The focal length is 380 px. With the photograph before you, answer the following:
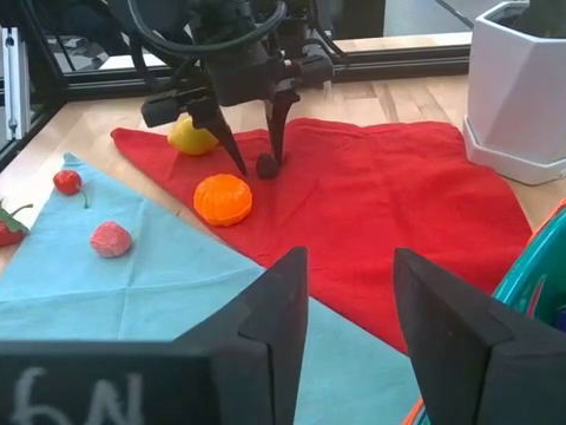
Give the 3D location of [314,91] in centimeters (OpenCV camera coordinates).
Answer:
(4.7, -17.9, 56.3)

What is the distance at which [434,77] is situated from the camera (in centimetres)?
56.7

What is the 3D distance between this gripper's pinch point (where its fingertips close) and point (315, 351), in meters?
0.17

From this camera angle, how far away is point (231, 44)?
0.29 m

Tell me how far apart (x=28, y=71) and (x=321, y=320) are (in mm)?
555

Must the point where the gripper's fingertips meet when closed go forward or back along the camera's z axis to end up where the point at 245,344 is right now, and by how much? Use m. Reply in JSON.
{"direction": "back", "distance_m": 0.048}

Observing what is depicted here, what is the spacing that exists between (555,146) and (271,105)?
273mm

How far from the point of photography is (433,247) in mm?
311

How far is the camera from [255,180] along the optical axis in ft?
1.33

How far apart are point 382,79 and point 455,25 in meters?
3.15

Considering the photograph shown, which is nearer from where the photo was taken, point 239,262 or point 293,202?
point 239,262

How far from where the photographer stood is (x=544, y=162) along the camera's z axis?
1.150ft

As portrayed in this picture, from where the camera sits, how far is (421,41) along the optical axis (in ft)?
2.17

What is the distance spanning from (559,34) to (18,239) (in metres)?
0.51

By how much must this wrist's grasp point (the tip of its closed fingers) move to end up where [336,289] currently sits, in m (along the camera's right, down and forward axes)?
(0.023, 0.042, 0.185)

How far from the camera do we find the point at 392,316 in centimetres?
27.0

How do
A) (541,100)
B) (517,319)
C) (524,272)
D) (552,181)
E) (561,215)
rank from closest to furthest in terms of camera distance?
(517,319), (524,272), (561,215), (541,100), (552,181)

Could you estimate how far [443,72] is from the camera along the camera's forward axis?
0.57m

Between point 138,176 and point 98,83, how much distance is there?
0.869 ft

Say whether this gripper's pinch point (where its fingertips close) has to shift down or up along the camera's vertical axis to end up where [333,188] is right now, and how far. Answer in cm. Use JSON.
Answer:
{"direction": "up", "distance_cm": 4.2}

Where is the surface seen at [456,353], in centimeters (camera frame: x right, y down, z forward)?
(3.2, 2.6, 6.7)

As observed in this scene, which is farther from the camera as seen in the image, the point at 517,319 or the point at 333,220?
the point at 333,220

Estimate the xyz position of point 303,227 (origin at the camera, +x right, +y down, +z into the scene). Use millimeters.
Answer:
(20, 13, 348)

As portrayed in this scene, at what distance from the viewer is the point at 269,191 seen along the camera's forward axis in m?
0.39

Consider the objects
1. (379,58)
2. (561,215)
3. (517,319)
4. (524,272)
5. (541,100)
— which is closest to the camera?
(517,319)

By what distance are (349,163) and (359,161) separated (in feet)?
0.04

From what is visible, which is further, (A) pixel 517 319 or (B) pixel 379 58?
(B) pixel 379 58
